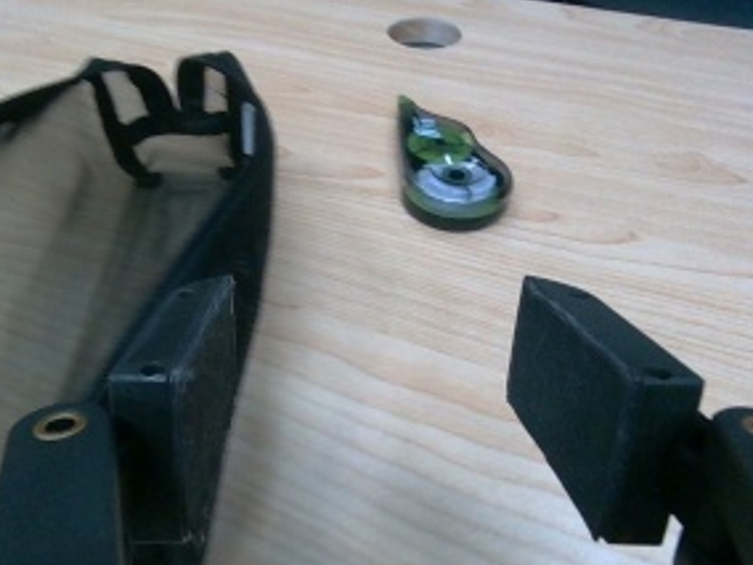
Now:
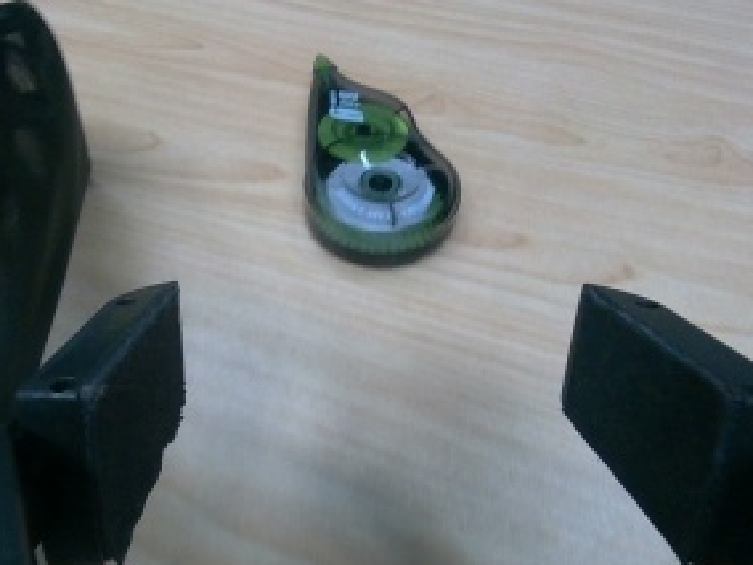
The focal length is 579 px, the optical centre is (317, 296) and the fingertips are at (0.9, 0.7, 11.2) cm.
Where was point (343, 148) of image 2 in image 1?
[427, 153]
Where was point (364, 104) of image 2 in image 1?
[438, 126]
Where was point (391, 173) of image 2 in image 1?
[463, 169]
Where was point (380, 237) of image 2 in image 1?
[459, 207]
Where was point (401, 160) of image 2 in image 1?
[469, 161]
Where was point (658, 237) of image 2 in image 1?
[653, 215]
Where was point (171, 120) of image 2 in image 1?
[294, 139]
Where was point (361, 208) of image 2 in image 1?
[445, 187]
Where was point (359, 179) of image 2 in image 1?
[442, 171]
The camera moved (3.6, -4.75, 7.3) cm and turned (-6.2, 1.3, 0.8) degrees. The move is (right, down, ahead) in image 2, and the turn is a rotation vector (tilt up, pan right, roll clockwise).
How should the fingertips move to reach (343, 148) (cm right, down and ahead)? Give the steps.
In image 1: (427, 153)
Lens distortion: small
Without the rotation = (427, 153) rotated by (6.2, -1.3, -0.8) degrees = (414, 84)
Shift in x = 414 − 343 = 71 px
Pixels from centre = 414 − 317 = 97 px
Depth = (focal length × move right − pixels from centre × move ahead) ÷ shift = (579 × 3.6 − 97 × 7.3) ÷ 71 = (2084.4 − 708.1) ÷ 71 = 1376.3 ÷ 71 = 19.4 cm
Right of the camera = (x − centre x) × depth ÷ focal length = (343 − 317) × 19.4 ÷ 579 = 0.9 cm
Down from the camera = (y − centre y) × depth ÷ focal length = (148 − 296) × 19.4 ÷ 579 = -5.0 cm
From the fingertips = (right, down, depth) − fingertips = (0.9, -5.0, 19.4) − (0.9, 0.7, 11.2) = (0.0, -5.7, 8.2) cm
Between the fingers? no
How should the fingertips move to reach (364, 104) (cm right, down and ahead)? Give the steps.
In image 1: (438, 126)
Lens distortion: small
Without the rotation = (438, 126) rotated by (6.2, -1.3, -0.8) degrees = (426, 55)
Shift in x = 426 − 364 = 62 px
Pixels from centre = 426 − 317 = 109 px
Depth = (focal length × move right − pixels from centre × move ahead) ÷ shift = (579 × 3.6 − 109 × 7.3) ÷ 62 = (2084.4 − 795.7) ÷ 62 = 1288.7 ÷ 62 = 20.8 cm
Right of the camera = (x − centre x) × depth ÷ focal length = (364 − 317) × 20.8 ÷ 579 = 1.7 cm
Down from the camera = (y − centre y) × depth ÷ focal length = (104 − 296) × 20.8 ÷ 579 = -6.9 cm
From the fingertips = (right, down, depth) − fingertips = (1.7, -6.9, 20.8) − (0.9, 0.7, 11.2) = (0.8, -7.6, 9.6) cm
Between the fingers? no
